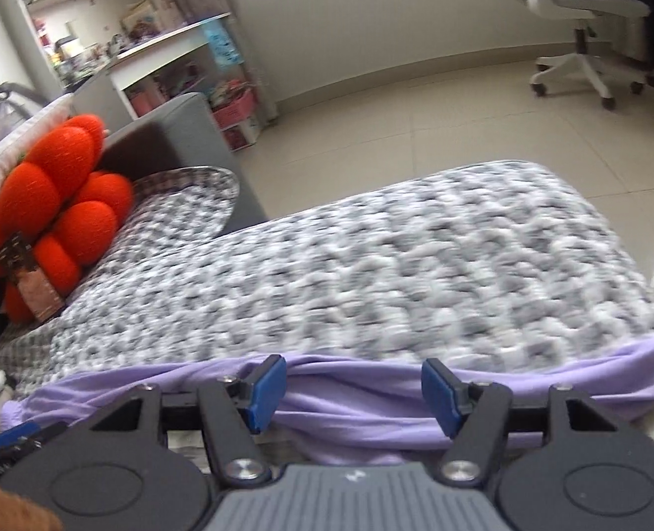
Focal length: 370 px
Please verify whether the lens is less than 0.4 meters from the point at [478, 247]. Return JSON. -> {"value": true}
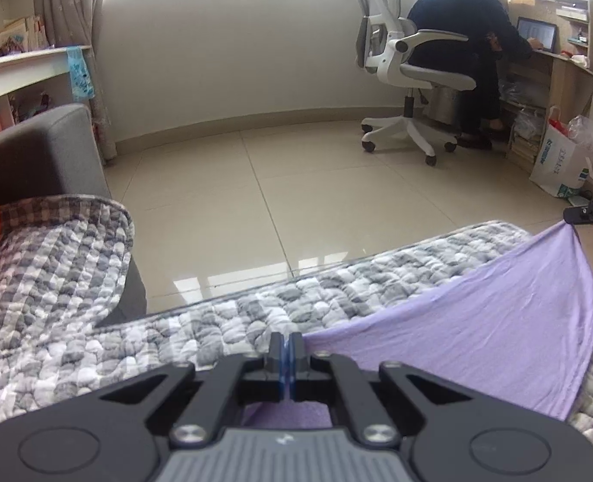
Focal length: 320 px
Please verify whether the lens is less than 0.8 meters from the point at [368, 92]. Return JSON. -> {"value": false}
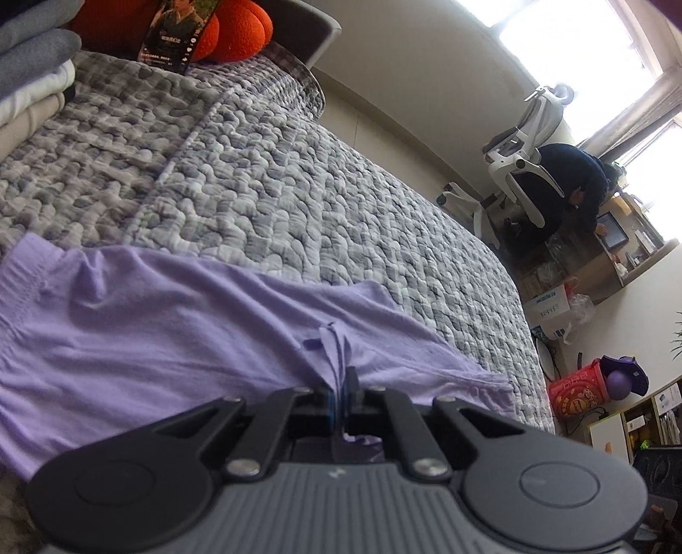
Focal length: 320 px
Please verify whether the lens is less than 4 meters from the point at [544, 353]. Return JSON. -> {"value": true}
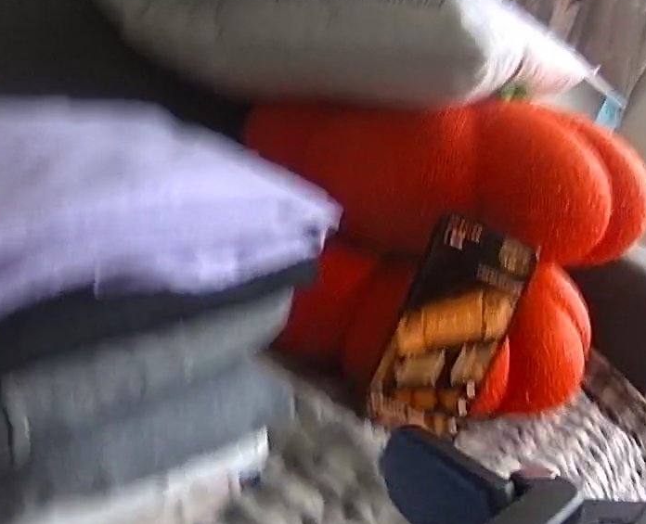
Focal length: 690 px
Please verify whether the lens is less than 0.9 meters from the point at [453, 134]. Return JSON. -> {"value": true}
